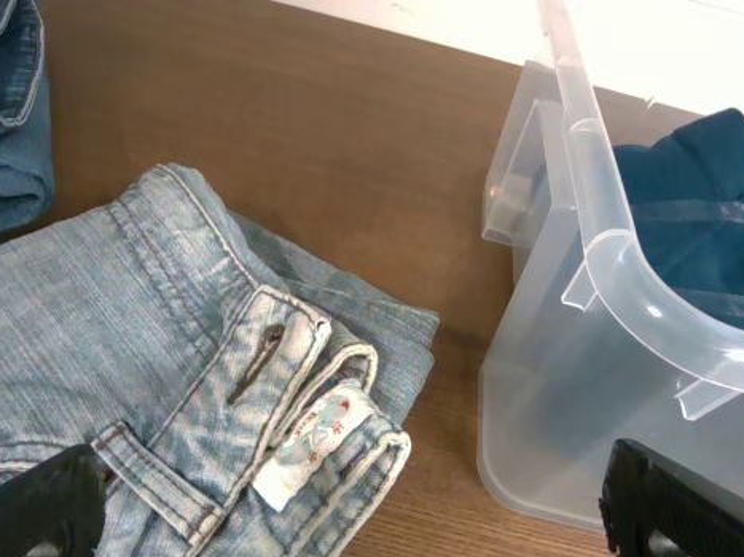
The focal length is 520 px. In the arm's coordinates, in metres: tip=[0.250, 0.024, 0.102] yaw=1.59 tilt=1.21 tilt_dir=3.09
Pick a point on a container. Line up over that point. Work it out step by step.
Container: at (614, 365)
Going straight down, the gripper lands: below the picture
Gap right in the picture ≈ 0.078 m
Gap up in the picture ≈ 0.045 m
Picture right, in the arm's axes = (cos(yaw), sin(yaw)) = (cos(1.59), sin(1.59)) = (-0.019, 1.000)
Picture up, in the arm's axes = (-sin(yaw), cos(yaw)) = (-1.000, -0.019)
Move = gap right * picture right + gap up * picture up = 0.078 * (-0.019, 1.000) + 0.045 * (-1.000, -0.019) = (-0.046, 0.077) m
New position = tip + move = (0.250, 0.024) + (-0.046, 0.077) = (0.204, 0.101) m
Distance to move = sqrt((-0.046)^2 + 0.077^2) = 0.090 m
Lined up before the move (within 0.02 m)? 0.090 >= 0.02, so no
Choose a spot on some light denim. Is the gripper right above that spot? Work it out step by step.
Light denim: at (75, 341)
Going straight down, the gripper lands: below the picture
Gap right in the picture ≈ -0.091 m
Gap up in the picture ≈ 0.075 m
Picture right, in the arm's axes = (cos(yaw), sin(yaw)) = (cos(1.59), sin(1.59)) = (-0.019, 1.000)
Picture up, in the arm's axes = (-sin(yaw), cos(yaw)) = (-1.000, -0.019)
Move = gap right * picture right + gap up * picture up = -0.091 * (-0.019, 1.000) + 0.075 * (-1.000, -0.019) = (-0.073, -0.092) m
New position = tip + move = (0.250, 0.024) + (-0.073, -0.092) = (0.177, -0.068) m
Distance to move = sqrt((-0.073)^2 + (-0.092)^2) = 0.117 m
Lined up (within 0.02 m)? 0.117 >= 0.02, so no
